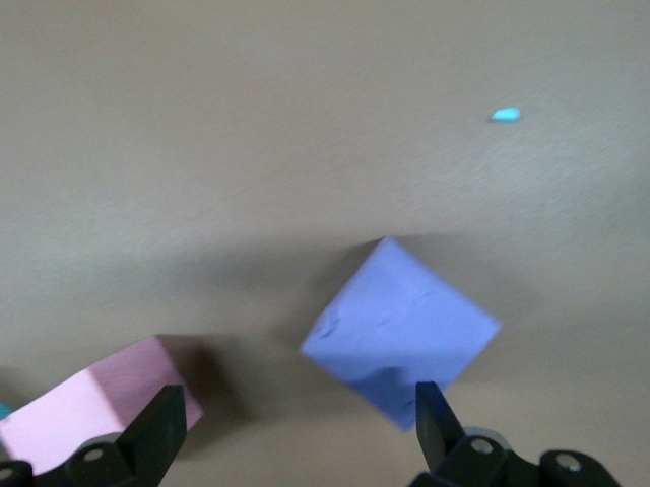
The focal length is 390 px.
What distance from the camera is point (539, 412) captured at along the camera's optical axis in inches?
8.48

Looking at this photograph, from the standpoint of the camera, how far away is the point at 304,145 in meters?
0.23

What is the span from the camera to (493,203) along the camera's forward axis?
0.21m

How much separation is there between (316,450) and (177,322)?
0.12 metres

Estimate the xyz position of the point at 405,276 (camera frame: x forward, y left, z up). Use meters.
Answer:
(0.165, -0.033, -0.013)

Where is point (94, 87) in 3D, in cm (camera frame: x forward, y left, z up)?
(24.5, 14.6, 9.9)

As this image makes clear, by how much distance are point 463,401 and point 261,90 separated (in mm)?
213

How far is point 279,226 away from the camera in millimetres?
232

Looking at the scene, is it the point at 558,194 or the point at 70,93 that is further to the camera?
the point at 70,93

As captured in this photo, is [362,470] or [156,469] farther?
[362,470]

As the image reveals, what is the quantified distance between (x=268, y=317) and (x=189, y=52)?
0.545 ft

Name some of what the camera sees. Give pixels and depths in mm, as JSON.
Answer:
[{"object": "purple block", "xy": [398, 326], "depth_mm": 167}]

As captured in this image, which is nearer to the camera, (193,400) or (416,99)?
(416,99)

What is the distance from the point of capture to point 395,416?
17.0 cm

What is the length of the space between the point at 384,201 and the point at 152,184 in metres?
0.14

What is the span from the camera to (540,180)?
0.685 ft

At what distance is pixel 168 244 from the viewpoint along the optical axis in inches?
9.58

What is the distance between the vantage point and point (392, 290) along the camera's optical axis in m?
0.17
